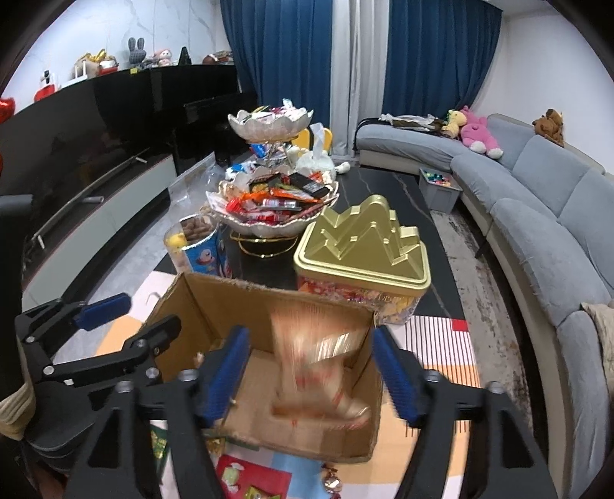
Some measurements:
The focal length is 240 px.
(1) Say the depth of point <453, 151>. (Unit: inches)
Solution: Roughly 54.1 in.
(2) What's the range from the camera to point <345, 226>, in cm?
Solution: Estimated at 32.0 cm.
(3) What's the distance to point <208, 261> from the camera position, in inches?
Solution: Looks like 13.2 in.
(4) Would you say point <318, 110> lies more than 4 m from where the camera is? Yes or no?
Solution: No.
